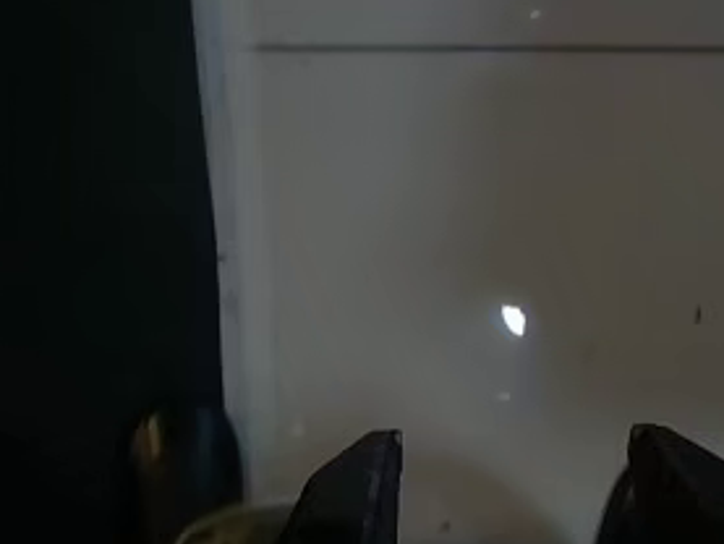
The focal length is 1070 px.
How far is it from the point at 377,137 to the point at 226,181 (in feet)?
0.332

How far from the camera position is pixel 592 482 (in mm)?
733

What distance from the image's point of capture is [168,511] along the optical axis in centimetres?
63.4

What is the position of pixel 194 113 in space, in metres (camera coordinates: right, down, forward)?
(-0.099, -0.095, 0.661)

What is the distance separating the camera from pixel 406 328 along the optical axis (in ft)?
2.297

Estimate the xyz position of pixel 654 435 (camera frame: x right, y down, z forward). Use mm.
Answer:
(29, 16, 102)

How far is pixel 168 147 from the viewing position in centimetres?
65.5

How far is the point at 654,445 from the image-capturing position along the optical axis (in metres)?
0.101

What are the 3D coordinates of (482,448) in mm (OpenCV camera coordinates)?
(83, 120, 713)

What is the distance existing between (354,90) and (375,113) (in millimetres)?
20

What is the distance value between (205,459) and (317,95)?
0.778 feet

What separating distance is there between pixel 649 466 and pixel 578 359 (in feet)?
2.112

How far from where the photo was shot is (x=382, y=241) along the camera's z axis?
696 mm

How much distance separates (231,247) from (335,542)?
59.5 cm

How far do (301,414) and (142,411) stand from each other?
3.98 inches

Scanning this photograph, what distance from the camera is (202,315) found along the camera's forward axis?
0.662 meters

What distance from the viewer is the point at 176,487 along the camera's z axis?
0.636 metres

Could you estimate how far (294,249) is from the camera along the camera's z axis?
2.245 feet
